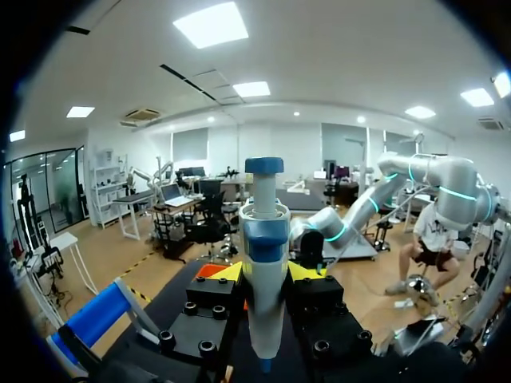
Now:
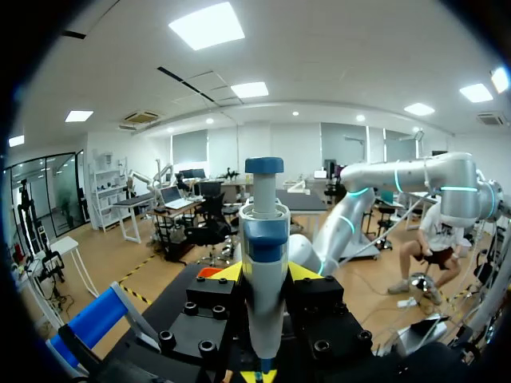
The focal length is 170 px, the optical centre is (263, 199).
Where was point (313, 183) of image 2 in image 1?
[312, 184]
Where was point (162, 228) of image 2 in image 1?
[162, 225]
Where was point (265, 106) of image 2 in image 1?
[266, 106]
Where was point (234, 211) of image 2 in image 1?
[233, 210]
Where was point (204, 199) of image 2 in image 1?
[203, 198]
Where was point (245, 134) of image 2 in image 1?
[246, 133]
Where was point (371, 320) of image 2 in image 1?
[368, 320]
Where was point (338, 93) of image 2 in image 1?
[340, 94]
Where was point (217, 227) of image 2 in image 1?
[217, 225]
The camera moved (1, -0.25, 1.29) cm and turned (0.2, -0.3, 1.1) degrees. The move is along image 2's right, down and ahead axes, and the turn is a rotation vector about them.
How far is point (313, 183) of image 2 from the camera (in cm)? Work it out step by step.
Same point in image 1: (312, 184)
Lens distortion: small
With the camera's turn undone = (312, 184) rotated by (-0.2, 0.3, -1.1) degrees = (313, 184)
Shift in y = 184 - 183 = 1 px, too small to triangulate
Estimated depth ~ 495.0 cm
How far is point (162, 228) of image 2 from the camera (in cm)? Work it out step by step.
Same point in image 1: (162, 225)
Lens distortion: too large to triangulate
Estimated depth ~ 240.6 cm
